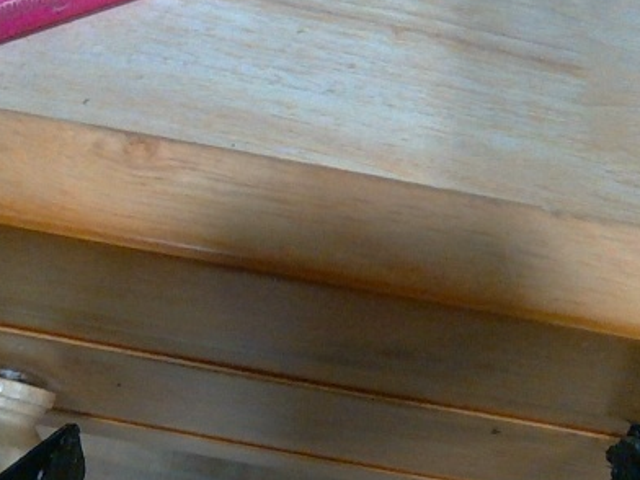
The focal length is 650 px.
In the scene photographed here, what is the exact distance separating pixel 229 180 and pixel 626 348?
0.048 m

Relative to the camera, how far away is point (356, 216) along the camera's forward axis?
0.225 ft

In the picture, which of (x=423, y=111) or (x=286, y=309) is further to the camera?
(x=423, y=111)

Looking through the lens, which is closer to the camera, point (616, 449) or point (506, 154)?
point (616, 449)

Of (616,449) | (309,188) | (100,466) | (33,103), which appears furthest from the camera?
(100,466)

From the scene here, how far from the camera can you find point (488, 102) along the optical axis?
210 millimetres

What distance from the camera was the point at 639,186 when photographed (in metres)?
0.202

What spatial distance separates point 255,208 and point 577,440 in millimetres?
69

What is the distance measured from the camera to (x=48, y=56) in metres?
0.187

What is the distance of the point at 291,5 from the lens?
21.4 cm

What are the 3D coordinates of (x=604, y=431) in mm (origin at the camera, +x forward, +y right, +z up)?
(101, 44, -30)

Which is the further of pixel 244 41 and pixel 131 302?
pixel 244 41

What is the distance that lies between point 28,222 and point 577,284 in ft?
0.188

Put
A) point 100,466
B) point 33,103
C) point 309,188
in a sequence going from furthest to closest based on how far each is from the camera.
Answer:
1. point 100,466
2. point 33,103
3. point 309,188

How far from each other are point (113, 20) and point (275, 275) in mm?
159

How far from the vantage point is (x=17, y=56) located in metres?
0.186

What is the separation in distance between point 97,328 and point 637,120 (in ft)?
0.622

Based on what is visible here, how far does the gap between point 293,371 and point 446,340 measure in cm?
2.4

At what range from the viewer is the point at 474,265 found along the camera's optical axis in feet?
0.223

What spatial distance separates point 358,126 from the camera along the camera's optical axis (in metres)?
0.197

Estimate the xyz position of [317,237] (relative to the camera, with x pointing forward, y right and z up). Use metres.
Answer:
(0.067, 0.000, 0.000)

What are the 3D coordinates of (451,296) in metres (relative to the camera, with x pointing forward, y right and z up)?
(0.067, 0.013, -0.006)

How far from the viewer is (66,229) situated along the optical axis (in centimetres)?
6.6
